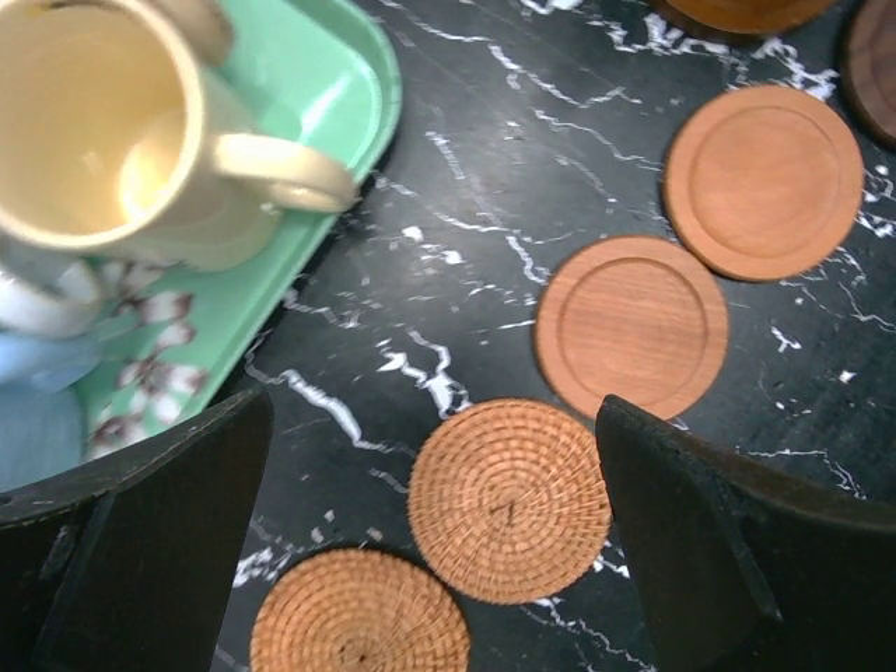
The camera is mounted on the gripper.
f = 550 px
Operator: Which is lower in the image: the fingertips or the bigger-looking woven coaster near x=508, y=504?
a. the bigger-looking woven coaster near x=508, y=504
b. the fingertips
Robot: a
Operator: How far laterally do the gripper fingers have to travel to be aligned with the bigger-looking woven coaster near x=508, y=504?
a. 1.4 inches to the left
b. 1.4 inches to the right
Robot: b
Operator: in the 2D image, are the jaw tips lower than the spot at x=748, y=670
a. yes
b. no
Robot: b
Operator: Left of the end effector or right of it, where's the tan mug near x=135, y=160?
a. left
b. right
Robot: a
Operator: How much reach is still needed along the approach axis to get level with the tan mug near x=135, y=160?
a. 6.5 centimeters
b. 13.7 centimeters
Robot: b
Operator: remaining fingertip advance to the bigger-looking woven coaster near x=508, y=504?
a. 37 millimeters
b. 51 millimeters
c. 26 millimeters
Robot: c
